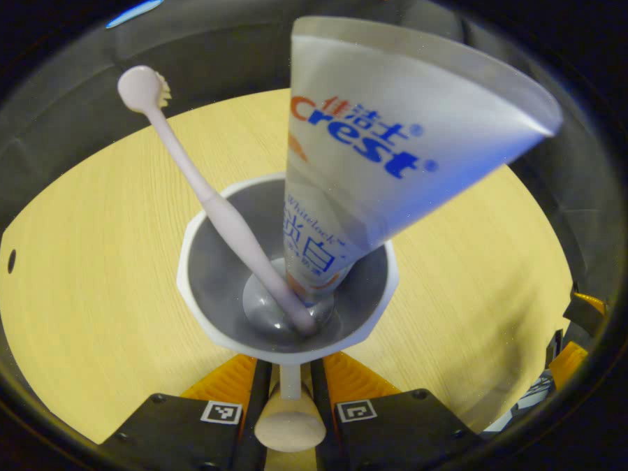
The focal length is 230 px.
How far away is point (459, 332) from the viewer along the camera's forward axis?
0.167m

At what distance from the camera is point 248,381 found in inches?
3.22

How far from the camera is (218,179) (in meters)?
0.209

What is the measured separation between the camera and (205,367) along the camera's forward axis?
13.0 centimetres

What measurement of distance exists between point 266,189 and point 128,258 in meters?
0.176

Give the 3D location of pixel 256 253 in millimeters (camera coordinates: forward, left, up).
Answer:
(83, 22, -8)

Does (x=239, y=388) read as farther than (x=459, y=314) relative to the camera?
No

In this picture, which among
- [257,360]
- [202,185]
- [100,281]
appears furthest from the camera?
[100,281]

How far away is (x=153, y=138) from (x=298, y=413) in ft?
1.229

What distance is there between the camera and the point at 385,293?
0.080m

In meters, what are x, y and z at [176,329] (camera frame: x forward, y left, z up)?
(0.140, 0.109, -0.086)

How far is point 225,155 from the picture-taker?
0.742ft

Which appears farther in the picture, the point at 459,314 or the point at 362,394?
the point at 459,314

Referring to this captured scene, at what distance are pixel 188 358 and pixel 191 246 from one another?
5.11 inches

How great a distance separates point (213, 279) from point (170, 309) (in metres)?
0.096

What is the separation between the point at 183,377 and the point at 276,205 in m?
0.169

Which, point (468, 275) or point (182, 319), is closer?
point (182, 319)

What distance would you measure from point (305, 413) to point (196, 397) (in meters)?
0.048

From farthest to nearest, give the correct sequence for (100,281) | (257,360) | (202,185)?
(100,281) > (257,360) > (202,185)

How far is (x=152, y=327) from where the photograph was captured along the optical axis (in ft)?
0.449

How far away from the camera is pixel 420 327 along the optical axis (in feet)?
0.544

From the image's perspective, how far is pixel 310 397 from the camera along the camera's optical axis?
0.242ft

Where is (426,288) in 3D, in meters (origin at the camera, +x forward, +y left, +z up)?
(0.183, -0.105, -0.054)
